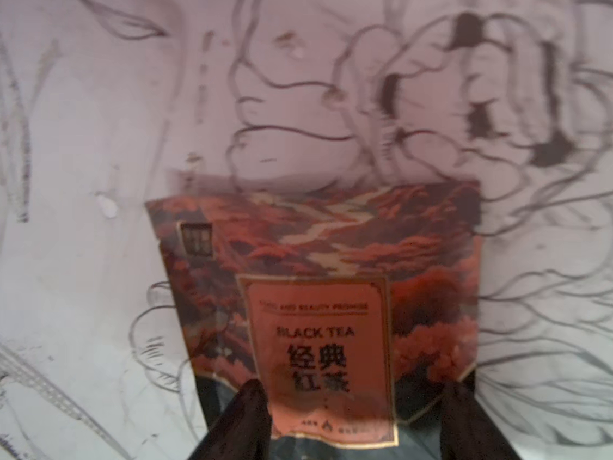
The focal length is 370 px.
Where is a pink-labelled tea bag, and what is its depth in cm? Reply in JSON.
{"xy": [320, 305], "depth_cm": 8.5}
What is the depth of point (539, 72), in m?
0.07
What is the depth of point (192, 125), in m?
0.09
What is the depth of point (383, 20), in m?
0.07
